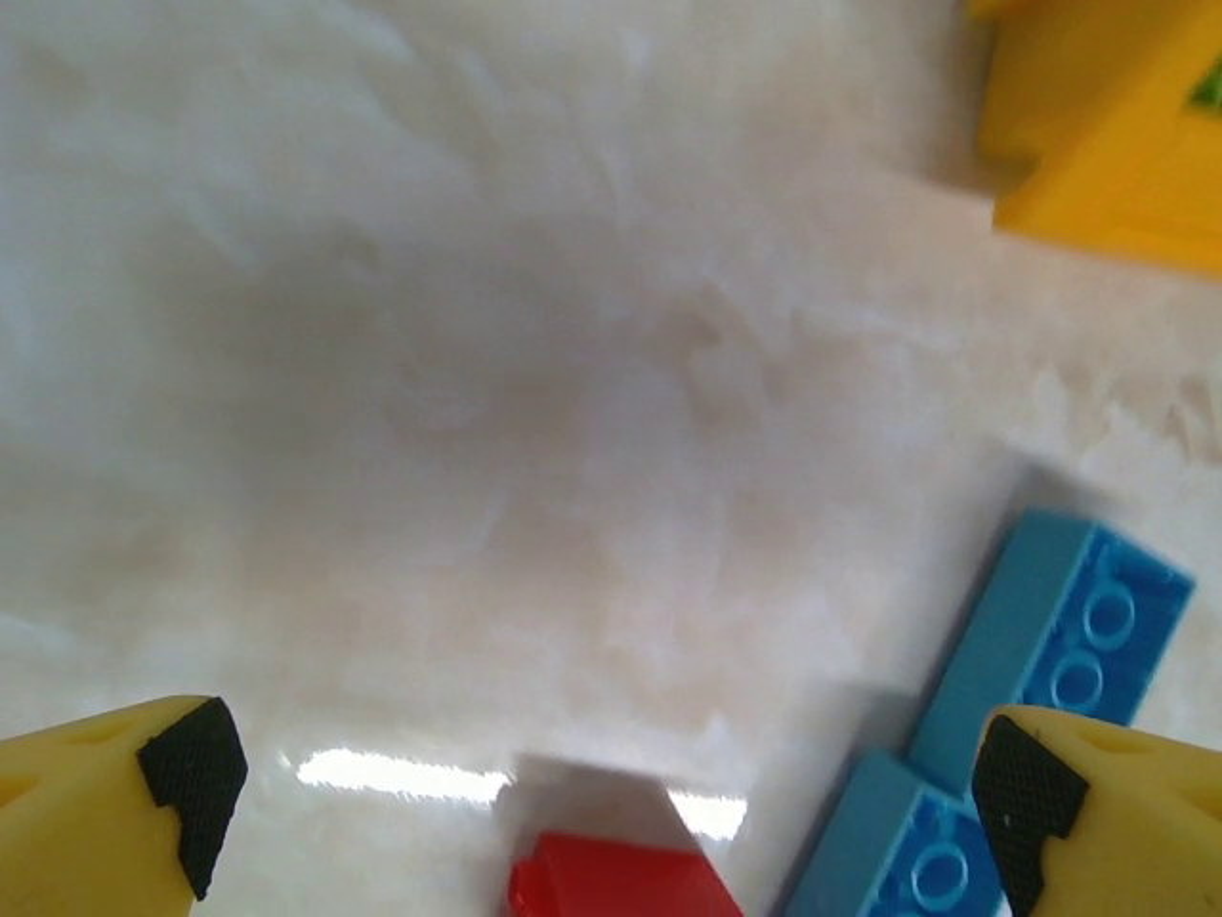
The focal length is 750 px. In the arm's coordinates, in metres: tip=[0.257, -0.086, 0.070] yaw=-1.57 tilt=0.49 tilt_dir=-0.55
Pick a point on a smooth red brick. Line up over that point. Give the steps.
Smooth red brick: pixel (621, 883)
Going straight down, the gripper lands at: (525, 623)
Error right in the picture ~ 0.016 m
Error up in the picture ~ -0.048 m
Picture right, in the arm's axes = (cos(yaw), sin(yaw)) = (cos(-1.57), sin(-1.57)) = (0.001, -1.000)
Picture up, in the arm's axes = (-sin(yaw), cos(yaw)) = (1.000, 0.001)
Move = error right * picture right + error up * picture up = 0.016 * (0.001, -1.000) + (-0.048) * (1.000, 0.001) = (-0.048, -0.016) m
New position = tip + move = (0.257, -0.086) + (-0.048, -0.016) = (0.209, -0.102) m
Length of the move = sqrt((-0.048)**2 + (-0.016)**2) = 0.051 m
Lined up before the move (within 0.02 m)? 0.051 >= 0.02, so no
